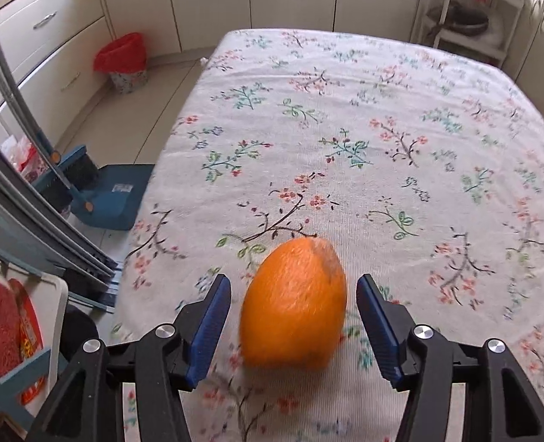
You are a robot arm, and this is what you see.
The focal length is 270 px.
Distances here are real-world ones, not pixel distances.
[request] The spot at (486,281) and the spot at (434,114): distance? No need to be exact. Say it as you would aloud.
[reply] One hundred seventy-six millimetres
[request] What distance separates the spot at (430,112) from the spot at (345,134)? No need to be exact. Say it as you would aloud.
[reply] One hundred eleven millimetres
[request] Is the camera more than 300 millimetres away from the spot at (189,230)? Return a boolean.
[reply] False
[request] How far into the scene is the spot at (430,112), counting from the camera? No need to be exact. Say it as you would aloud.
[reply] Two hundred twenty millimetres
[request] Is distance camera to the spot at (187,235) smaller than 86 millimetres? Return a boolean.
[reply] False
